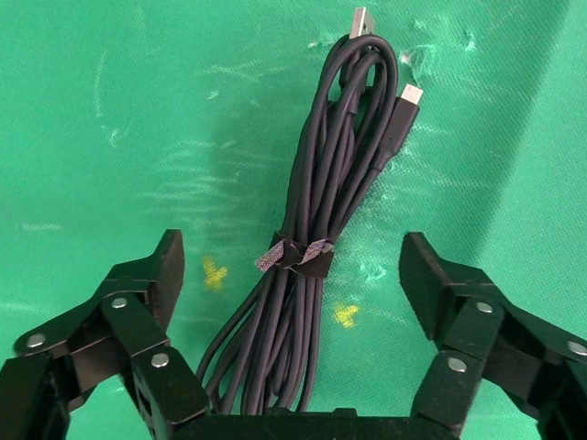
(1) How far are pixel (218, 298) and pixel (208, 422) from each other in centimetres?
Solution: 11.0 centimetres
(2) Please tell me the depth of pixel (80, 348) as seen from the camera. Answer in centimetres.
Solution: It's 9.8 centimetres away.
(3) If you measured straight from pixel (496, 90) to pixel (363, 93) with a ruler, what would you get in centimetres?
Solution: About 5.6 centimetres apart.
(4) Distance from pixel (48, 148) to pixel (523, 82) in centimetres?
Solution: Somewhere around 20.1 centimetres.
